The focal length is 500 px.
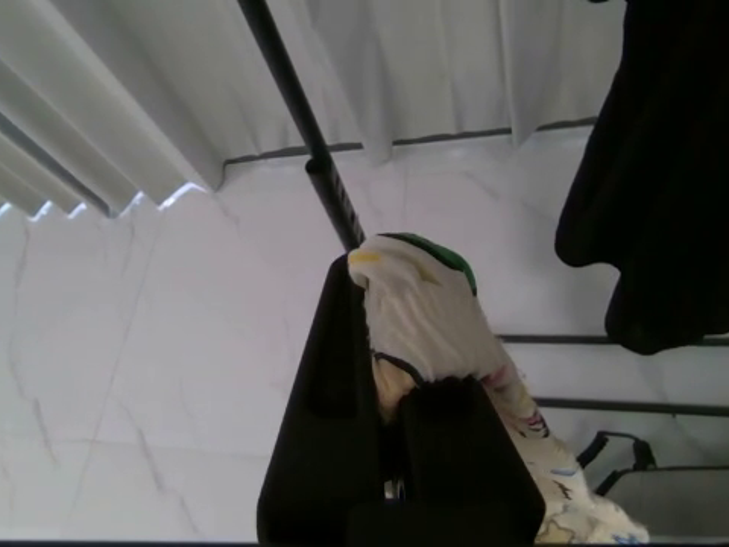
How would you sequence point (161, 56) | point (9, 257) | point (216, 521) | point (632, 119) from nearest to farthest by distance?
point (632, 119)
point (216, 521)
point (161, 56)
point (9, 257)

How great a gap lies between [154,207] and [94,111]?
376mm

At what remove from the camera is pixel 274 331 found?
1.29 meters

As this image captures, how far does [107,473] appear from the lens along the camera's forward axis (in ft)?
3.95

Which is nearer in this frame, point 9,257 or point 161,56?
point 161,56

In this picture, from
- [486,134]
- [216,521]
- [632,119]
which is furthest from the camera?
[486,134]

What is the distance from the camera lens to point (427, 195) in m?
1.39

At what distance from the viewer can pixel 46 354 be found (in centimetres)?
141.1

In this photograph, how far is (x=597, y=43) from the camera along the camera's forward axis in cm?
121.0

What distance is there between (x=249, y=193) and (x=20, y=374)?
0.88 meters

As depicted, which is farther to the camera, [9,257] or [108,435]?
[9,257]

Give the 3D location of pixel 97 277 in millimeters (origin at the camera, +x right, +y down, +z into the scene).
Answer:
(-847, 12, 1506)

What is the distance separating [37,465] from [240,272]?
75.4cm

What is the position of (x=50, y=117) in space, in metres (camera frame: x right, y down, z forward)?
(-0.874, -0.435, 1.307)

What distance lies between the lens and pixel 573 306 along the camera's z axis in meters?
1.16

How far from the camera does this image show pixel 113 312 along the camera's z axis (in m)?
1.43

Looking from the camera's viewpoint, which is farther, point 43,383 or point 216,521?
point 43,383

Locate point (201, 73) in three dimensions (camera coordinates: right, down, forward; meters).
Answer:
(-0.441, -0.539, 1.301)

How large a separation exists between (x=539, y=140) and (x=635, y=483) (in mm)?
923

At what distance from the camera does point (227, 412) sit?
1216mm

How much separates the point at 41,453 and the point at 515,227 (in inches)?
54.97

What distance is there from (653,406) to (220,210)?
1232 mm

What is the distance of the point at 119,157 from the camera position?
4.658 feet
